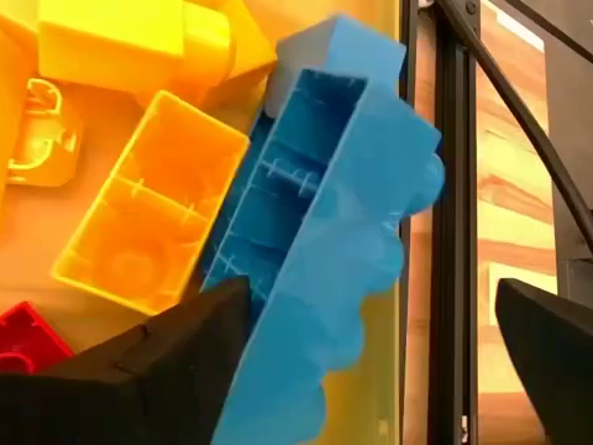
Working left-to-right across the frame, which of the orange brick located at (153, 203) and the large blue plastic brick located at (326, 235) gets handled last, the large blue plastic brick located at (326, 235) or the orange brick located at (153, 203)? the large blue plastic brick
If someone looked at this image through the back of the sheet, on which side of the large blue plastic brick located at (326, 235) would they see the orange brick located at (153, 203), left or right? right
